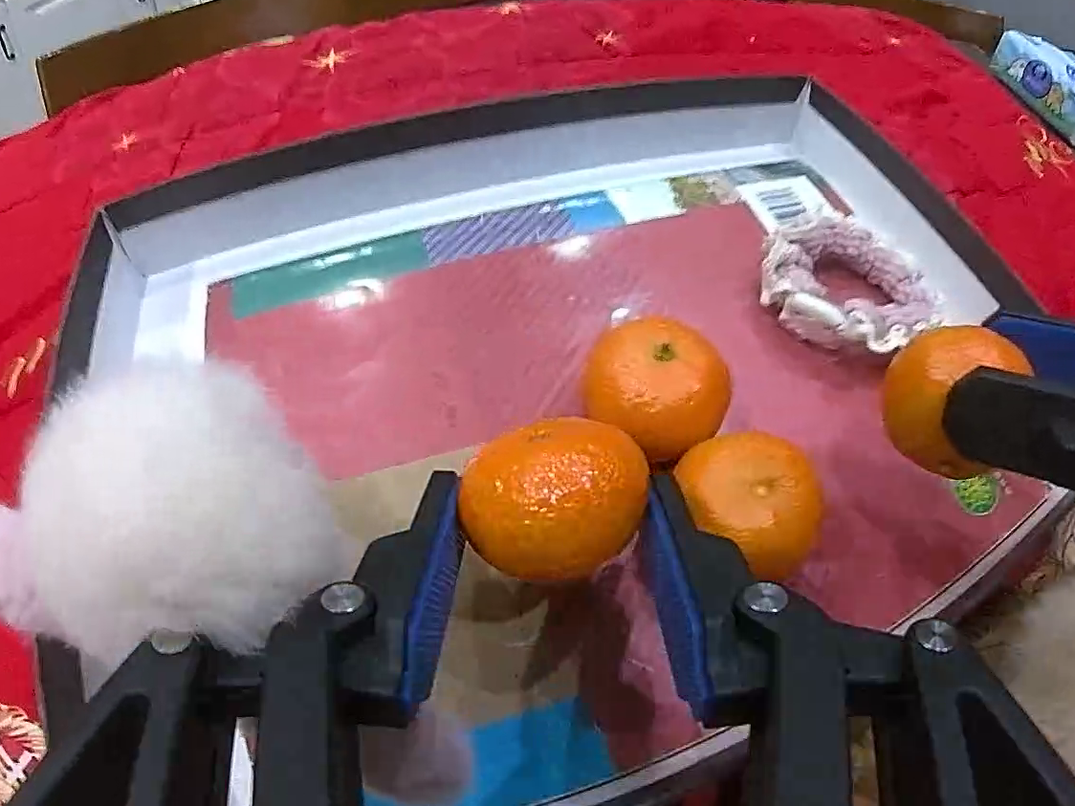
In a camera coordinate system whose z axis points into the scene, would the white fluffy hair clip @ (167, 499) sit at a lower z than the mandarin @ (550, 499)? Yes.
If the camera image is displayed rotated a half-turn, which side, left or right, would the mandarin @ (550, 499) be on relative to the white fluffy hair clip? Left.
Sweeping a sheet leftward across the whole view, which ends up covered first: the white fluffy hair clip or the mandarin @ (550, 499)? The mandarin.
